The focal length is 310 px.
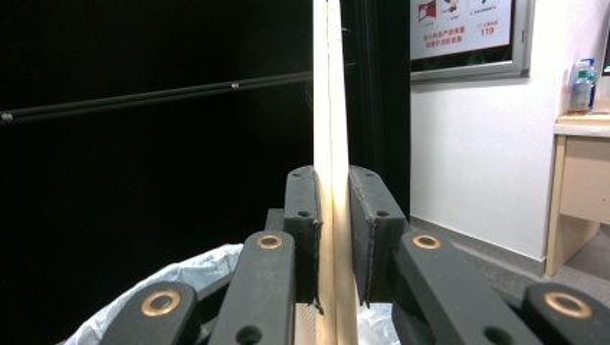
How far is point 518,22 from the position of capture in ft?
4.060

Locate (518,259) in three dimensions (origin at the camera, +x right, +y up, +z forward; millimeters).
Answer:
(1056, -431, 1529)

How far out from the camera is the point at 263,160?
1.516 metres

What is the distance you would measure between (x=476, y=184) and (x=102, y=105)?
169.9cm

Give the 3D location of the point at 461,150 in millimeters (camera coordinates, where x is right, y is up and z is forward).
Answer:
(816, 114, 1622)

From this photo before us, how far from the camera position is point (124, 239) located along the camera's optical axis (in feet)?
4.000

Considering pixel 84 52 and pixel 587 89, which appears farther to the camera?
pixel 587 89

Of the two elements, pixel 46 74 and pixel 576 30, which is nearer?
pixel 46 74

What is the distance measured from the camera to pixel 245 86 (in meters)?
1.340

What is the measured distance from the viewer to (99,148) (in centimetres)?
110.6

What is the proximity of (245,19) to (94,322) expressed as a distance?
4.249ft

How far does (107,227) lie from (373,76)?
52.62 inches

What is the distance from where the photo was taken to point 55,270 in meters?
1.110

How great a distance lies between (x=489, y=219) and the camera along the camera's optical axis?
5.262ft

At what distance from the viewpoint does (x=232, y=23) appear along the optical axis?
1.267m

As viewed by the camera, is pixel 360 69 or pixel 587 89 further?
pixel 360 69

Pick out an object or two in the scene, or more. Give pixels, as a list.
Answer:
- chopsticks (331, 144)

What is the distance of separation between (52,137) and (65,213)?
0.270m
